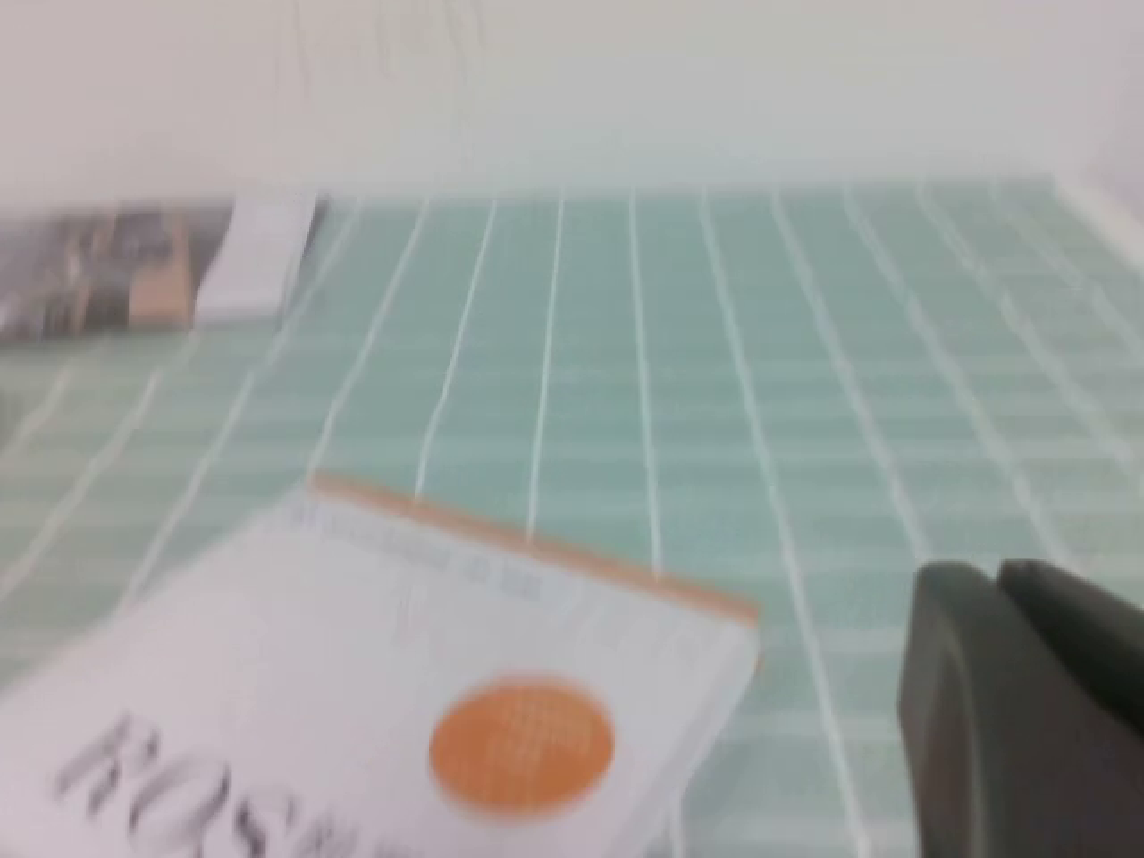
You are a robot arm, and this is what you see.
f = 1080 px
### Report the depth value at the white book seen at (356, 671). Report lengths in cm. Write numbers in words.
thirty-three centimetres

